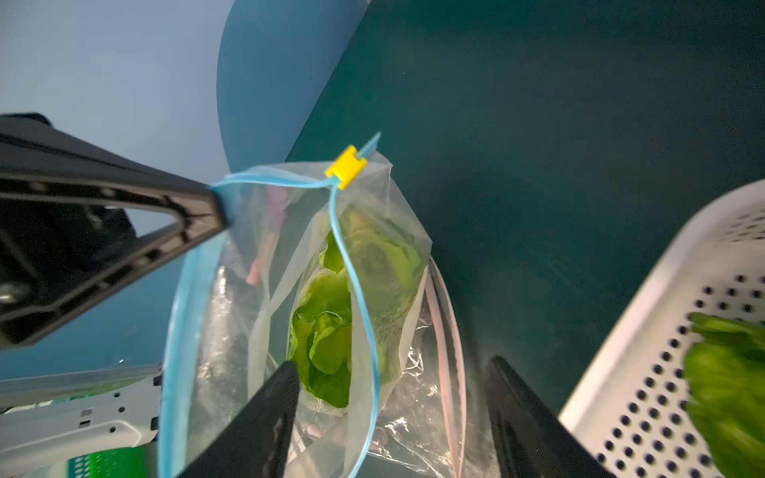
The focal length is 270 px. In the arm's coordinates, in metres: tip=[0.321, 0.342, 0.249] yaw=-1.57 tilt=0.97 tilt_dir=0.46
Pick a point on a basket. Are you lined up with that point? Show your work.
Basket: pixel (622, 414)
Going straight down, the gripper lands at: (510, 351)
Error right in the image ≈ 0.080 m
Error up in the image ≈ -0.043 m
Image right, in the arm's axes = (cos(yaw), sin(yaw)) = (cos(-1.57), sin(-1.57)) = (0.001, -1.000)
Image up, in the arm's axes = (-sin(yaw), cos(yaw)) = (1.000, 0.001)
Move = error right × image right + error up × image up = 0.080 × (0.001, -1.000) + (-0.043) × (1.000, 0.001) = (-0.043, -0.080) m
Goal = tip + move = (0.321, 0.342) + (-0.043, -0.080) = (0.278, 0.262) m
Distance to move = √((-0.043)² + (-0.080)²) = 0.091 m
Lined up (within 0.02 m)? 0.091 ≥ 0.02, so no
